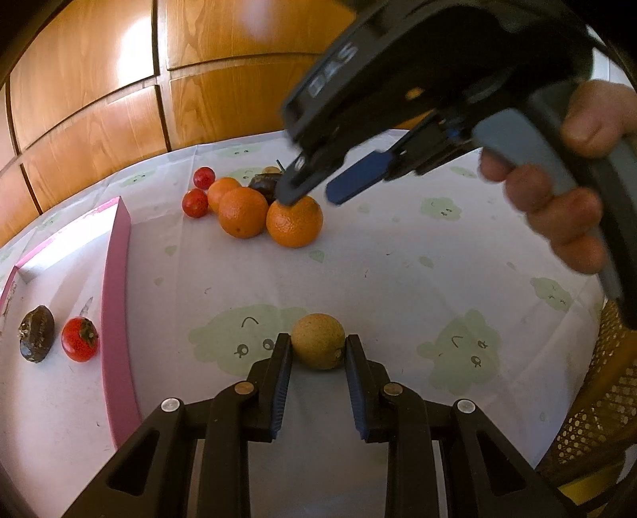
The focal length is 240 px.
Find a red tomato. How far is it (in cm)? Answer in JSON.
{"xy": [195, 200], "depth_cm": 19.3}
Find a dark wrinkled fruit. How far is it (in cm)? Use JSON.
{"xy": [264, 182], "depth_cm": 18.1}
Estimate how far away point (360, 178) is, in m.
0.144
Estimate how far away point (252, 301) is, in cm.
14.4
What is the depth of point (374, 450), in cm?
8.8
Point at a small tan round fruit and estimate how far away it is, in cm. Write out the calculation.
Pixel: (317, 335)
Edges: (318, 313), (318, 368)
Span in the image = 368 - 313 = 55 px
Actual span: about 2.6 cm
Depth = focal length * actual span / span in the image = 240 * 2.6 / 55 = 11.3 cm
